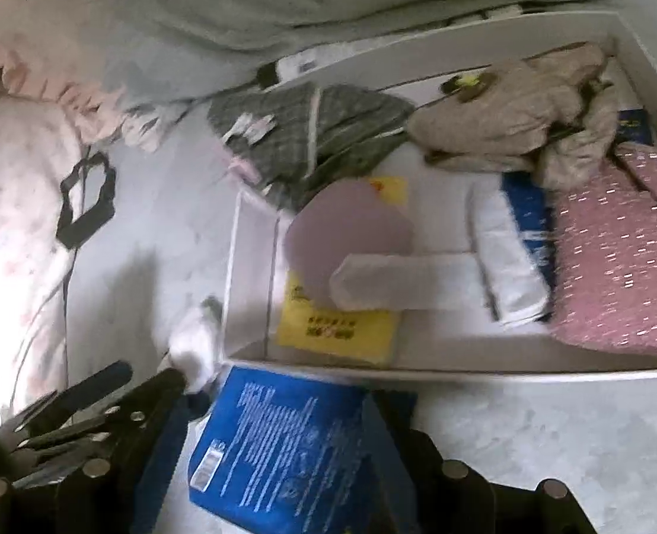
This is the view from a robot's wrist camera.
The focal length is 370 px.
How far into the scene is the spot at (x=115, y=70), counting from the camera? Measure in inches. The spot at (x=115, y=70) sits about 12.2 inches away.
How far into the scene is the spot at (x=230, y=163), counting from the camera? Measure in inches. The spot at (x=230, y=163) sits about 7.6 inches away.
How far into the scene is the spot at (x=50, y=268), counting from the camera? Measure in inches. The spot at (x=50, y=268) sits about 16.1 inches away.
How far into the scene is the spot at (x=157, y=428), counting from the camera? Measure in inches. The spot at (x=157, y=428) sits about 3.3 inches away.
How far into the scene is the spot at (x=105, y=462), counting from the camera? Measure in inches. The spot at (x=105, y=462) sits about 2.6 inches away.
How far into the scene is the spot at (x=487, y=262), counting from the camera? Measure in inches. The spot at (x=487, y=262) sits about 6.6 inches away.
